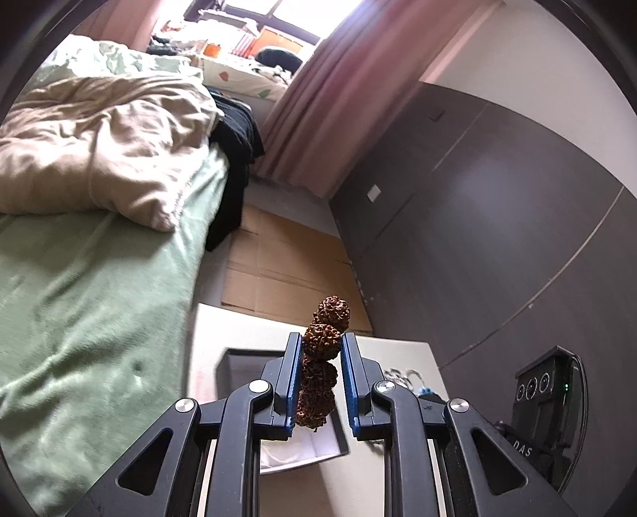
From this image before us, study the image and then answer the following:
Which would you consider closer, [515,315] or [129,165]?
[129,165]

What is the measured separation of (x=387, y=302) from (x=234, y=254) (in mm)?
698

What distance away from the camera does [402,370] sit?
1.251 ft

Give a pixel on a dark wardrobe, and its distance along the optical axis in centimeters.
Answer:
[498, 219], 68.2 centimeters

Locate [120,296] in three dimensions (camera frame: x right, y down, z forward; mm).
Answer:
(-226, 23, 208)

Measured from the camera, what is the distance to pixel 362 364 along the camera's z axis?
95mm

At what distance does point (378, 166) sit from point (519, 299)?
3.682 ft

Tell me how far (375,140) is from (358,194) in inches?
15.85

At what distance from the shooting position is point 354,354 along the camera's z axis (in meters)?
0.10

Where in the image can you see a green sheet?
(80, 318)

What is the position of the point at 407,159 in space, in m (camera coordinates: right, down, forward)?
(0.472, -0.632, 1.159)

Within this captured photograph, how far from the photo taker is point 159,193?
284 mm

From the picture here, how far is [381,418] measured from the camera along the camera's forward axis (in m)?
0.07

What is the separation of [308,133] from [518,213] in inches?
48.36

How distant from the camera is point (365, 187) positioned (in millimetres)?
1444

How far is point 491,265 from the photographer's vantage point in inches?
26.91

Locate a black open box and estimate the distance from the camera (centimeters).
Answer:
(239, 368), 21.6 centimeters

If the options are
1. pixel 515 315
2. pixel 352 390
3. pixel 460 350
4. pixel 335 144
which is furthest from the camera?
pixel 335 144

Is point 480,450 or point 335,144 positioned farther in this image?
point 335,144

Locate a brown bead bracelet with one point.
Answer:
(323, 350)

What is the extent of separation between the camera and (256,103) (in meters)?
1.18
